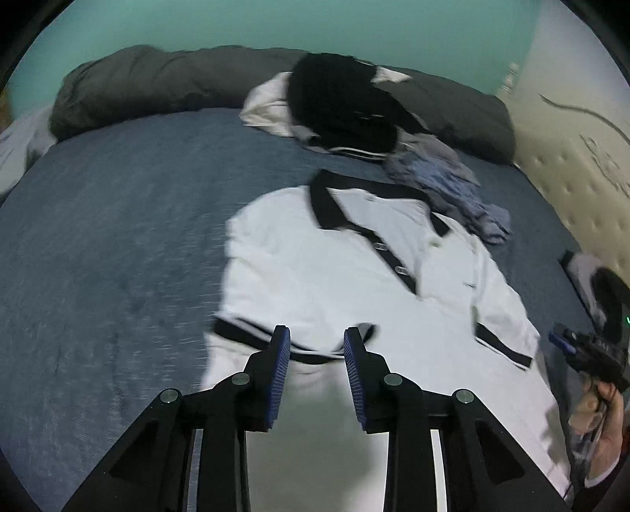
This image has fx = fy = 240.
1. farther from camera: the surface at (x=219, y=218) or the surface at (x=421, y=193)?
the surface at (x=421, y=193)
2. What's the z-distance of the surface at (x=254, y=344) from the camera?
about 18.6 cm
3. How much distance lies between the surface at (x=428, y=316) and the surface at (x=510, y=253), point to point?
about 35.3 cm
4. Answer this for the image: the surface at (x=352, y=323) closer to the camera than the surface at (x=476, y=281)? Reply YES or NO.
YES
5. Any idea how far the surface at (x=254, y=344) is from the surface at (x=421, y=193)?
about 38.0 cm
6. In this picture, how far from the camera is the surface at (x=428, y=316)?
about 26.4 cm
